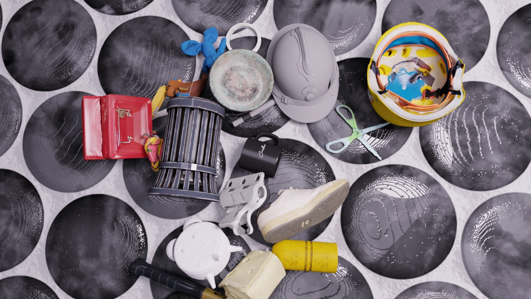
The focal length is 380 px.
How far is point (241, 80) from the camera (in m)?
0.92
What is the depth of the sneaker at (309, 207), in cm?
91.2
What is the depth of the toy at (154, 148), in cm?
94.5
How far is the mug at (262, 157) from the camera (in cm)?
93.6
